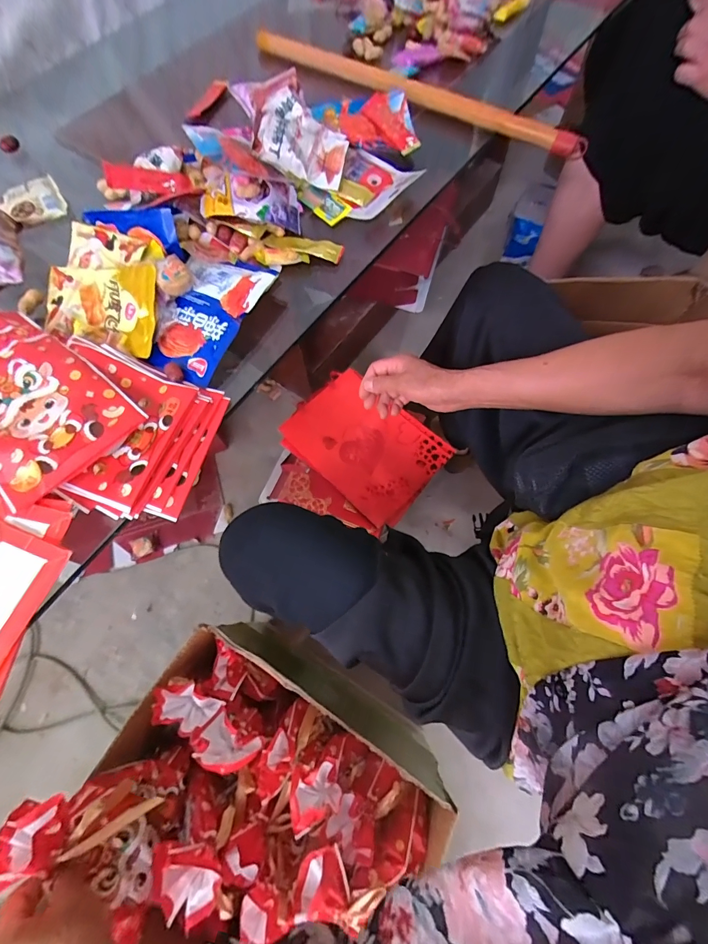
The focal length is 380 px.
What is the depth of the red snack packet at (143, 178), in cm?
48.8
